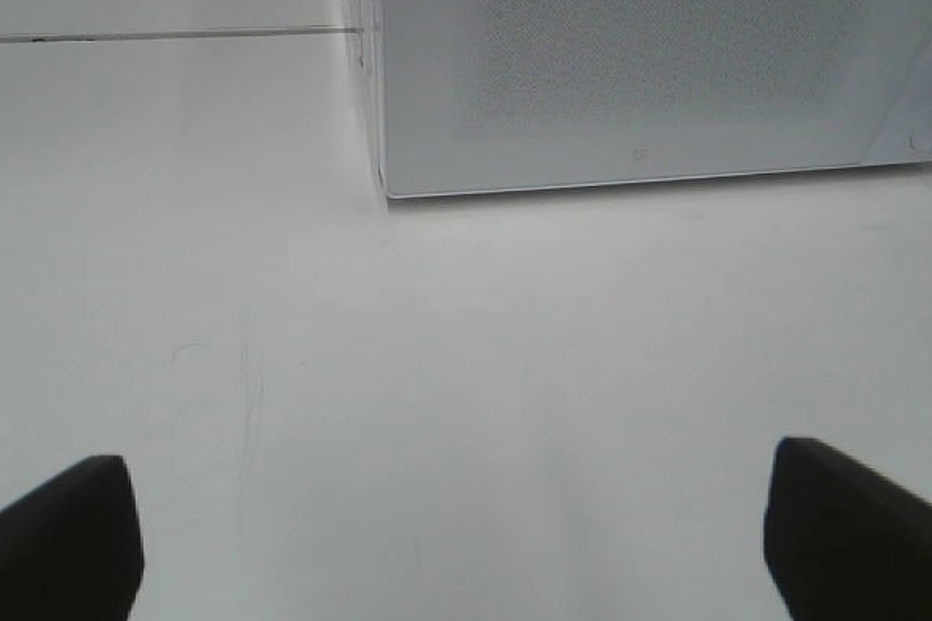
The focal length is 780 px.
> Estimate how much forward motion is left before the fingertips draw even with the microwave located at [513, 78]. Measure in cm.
About 37.7 centimetres along the axis.
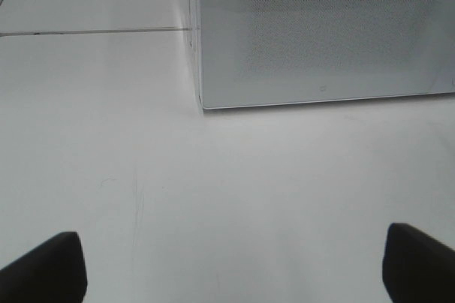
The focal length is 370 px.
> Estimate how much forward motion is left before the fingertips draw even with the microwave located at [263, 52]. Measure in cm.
About 37.9 centimetres along the axis.
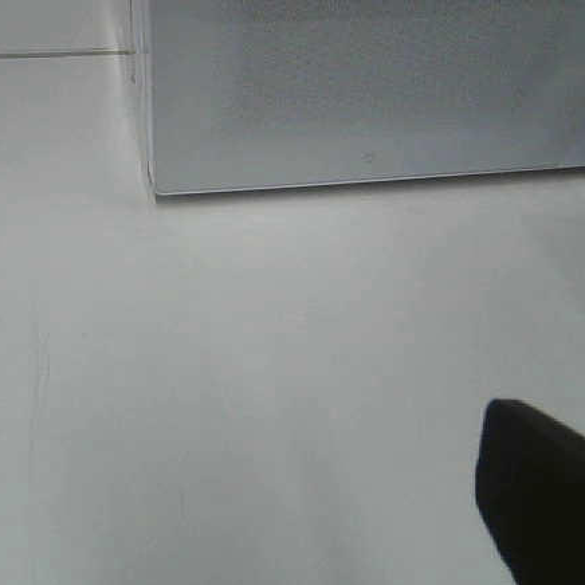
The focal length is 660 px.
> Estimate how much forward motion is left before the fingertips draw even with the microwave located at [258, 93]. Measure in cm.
About 37.7 centimetres along the axis.
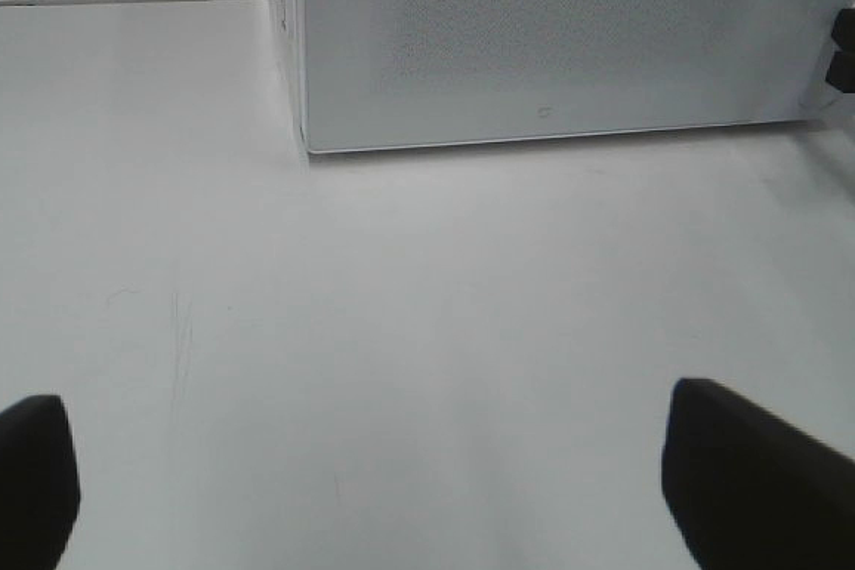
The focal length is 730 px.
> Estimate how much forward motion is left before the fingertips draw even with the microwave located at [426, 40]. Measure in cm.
About 37.8 centimetres along the axis.
